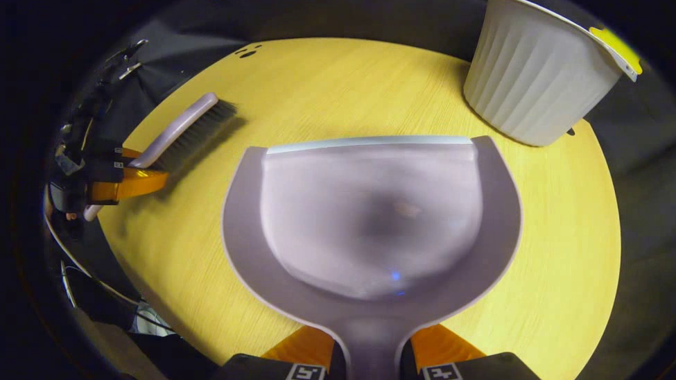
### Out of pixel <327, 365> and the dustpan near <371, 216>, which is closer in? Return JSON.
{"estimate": "pixel <327, 365>"}

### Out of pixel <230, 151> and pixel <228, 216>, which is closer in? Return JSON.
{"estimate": "pixel <228, 216>"}

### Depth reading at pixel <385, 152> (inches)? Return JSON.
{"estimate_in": 6.9}

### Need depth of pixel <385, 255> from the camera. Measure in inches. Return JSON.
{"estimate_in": 6.1}

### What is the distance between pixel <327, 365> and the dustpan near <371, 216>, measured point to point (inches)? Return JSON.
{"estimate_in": 4.9}

